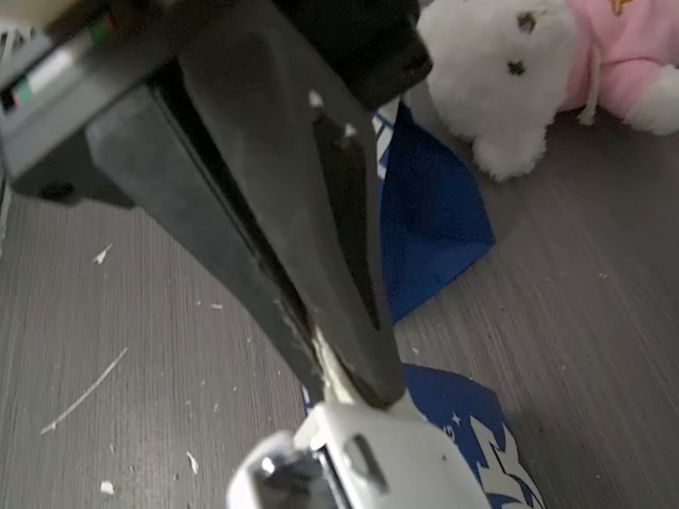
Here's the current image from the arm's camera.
Kindly provide the distance between pixel 7,331 and pixel 629,183. Measure in centimeters. Round it. Leave out the unit.
53
Kindly provide the distance between pixel 313,314 and pixel 330,358. Measure in centimeters. Round it. Leave out the unit.
1
Kindly provide the distance between pixel 509,312 and pixel 388,354. Measure in centimeters. Round it. Leave out the unit.
29
How far away does pixel 313,314 sit from the point where this was shot? Measure in centimeters. Round it. Leave out the unit.
11
From where this photo was taken, how far away is pixel 509,312? Measure in centimeters. Round it. Leave out the unit.
39
How far away from the viewer does pixel 330,358 sit? Measure in centimeters. Round it. Leave out the unit.
11
Please report the distance between the lens and pixel 7,331. Measure in centimeters. Round it. Leave out the unit.
47
